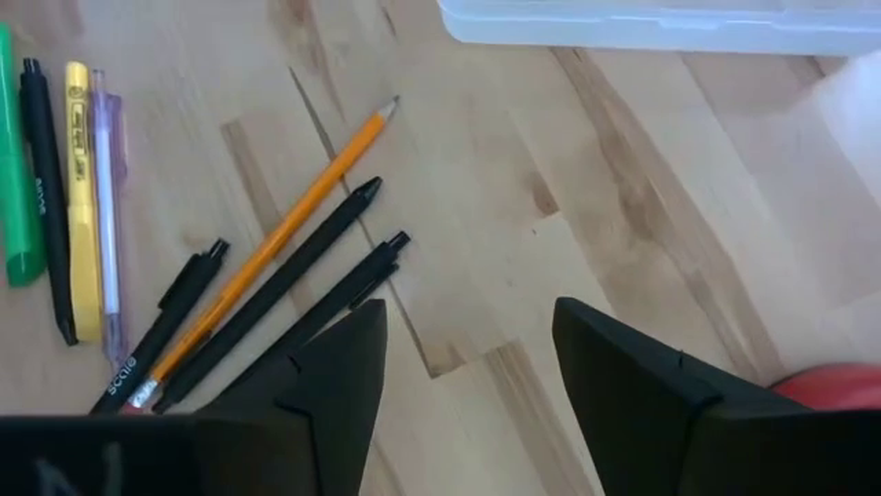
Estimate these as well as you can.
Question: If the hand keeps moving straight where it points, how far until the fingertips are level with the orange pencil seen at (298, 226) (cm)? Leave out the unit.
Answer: 11.2

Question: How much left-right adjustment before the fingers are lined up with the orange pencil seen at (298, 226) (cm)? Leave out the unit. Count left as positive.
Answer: +7.9

